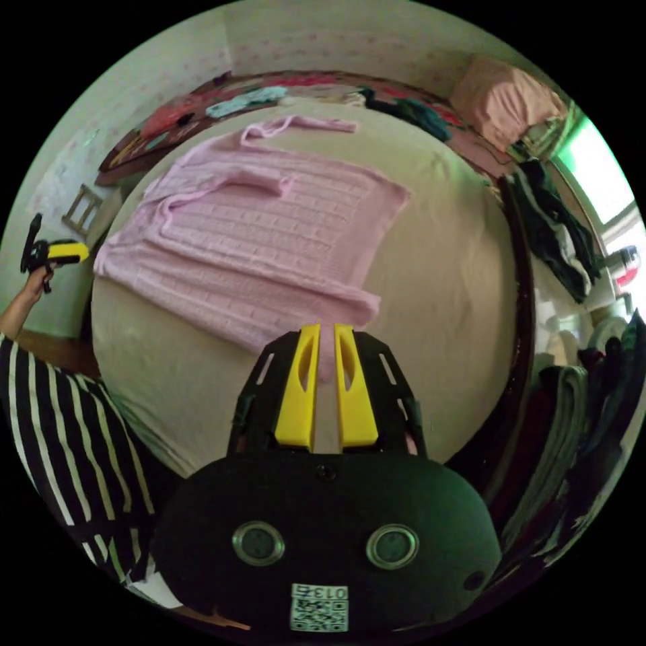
**depth from camera for the spot at pixel (472, 212)
Use centimeters. Use a full sentence.**
The spot at pixel (472, 212) is at a depth of 26.6 cm.

**Under 20 cm from the camera, the spot at pixel (269, 408)?**
Yes

**Camera-to-spot at pixel (268, 280) range in centimeters? Use a full sentence.**
Measured from the camera, the spot at pixel (268, 280) is 22.8 cm away.

